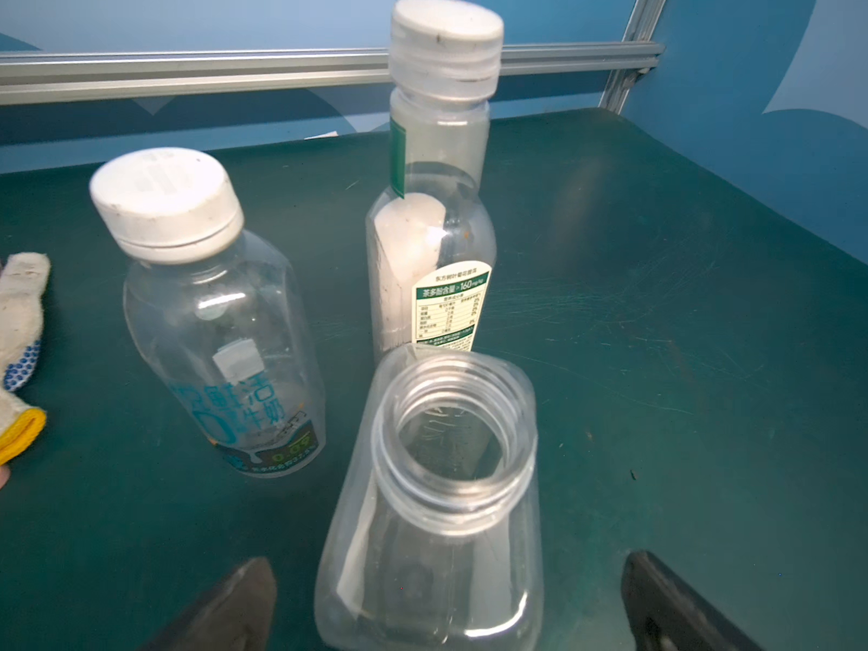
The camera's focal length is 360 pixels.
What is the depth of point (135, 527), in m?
0.20
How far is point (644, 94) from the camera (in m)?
0.65
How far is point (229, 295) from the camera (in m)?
0.13
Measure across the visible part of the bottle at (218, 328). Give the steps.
Real size ≈ 15.5 cm
Edges: (168, 148), (260, 477)
Size in pixels = √((260 − 168)² + (477 − 148)²) = 342 px
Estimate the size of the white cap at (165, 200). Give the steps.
Real size ≈ 4.2 cm
Edges: (144, 149), (190, 261)
Size in pixels = √((190 − 144)² + (261 − 149)²) = 121 px
